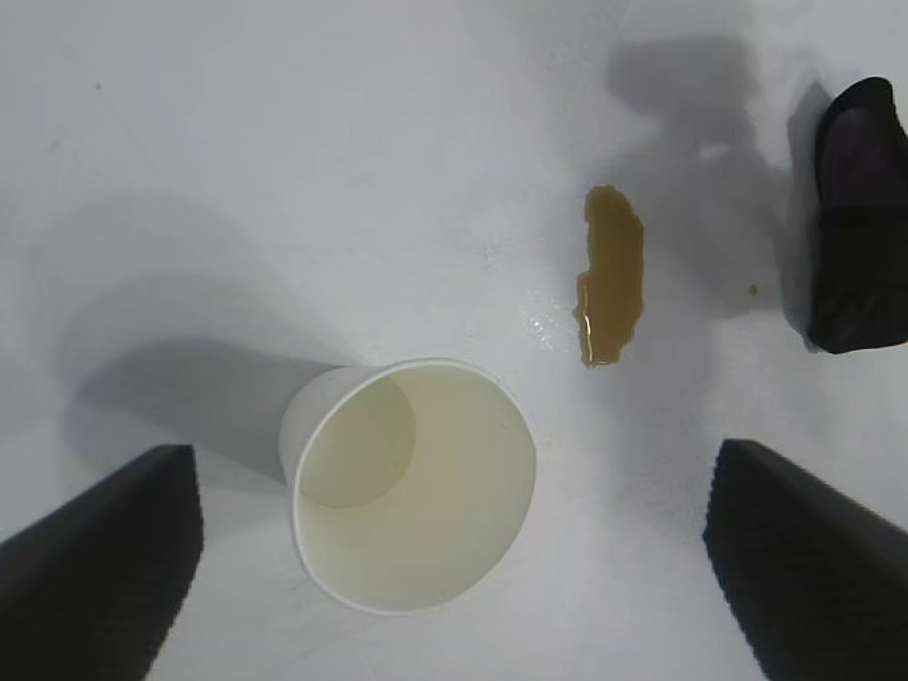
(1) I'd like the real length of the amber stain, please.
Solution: 7.4 centimetres.
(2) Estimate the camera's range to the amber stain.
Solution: 30.9 centimetres.
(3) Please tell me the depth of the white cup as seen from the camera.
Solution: 27.2 centimetres.
